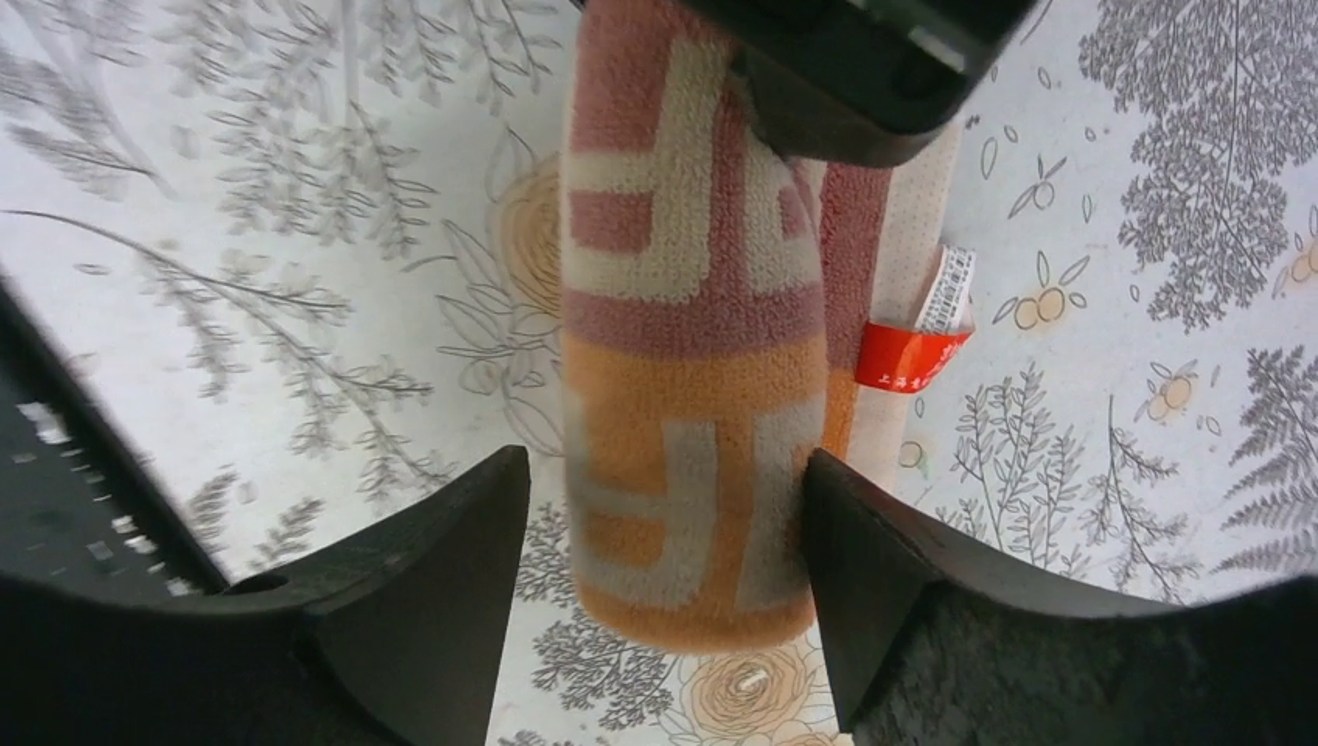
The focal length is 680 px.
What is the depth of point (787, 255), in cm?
11.5
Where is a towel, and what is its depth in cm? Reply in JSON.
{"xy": [720, 255], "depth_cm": 11.1}
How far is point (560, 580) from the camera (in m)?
0.186
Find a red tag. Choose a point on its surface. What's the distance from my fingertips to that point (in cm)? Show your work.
Where the fingertips would meet: pixel (661, 459), depth ≈ 14.9 cm
Red tag: pixel (903, 356), depth ≈ 16.0 cm
Forward = object depth − fingertip depth = 16.0 − 14.9 = 1.1 cm
Right of the fingertips ≈ 5.8 cm
Down from the fingertips ≈ -2.3 cm
Distance = √(forward² + right² + down²) = √(1.1² + 5.8² + (-2.3)²) = 6.3 cm
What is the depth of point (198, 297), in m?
0.146
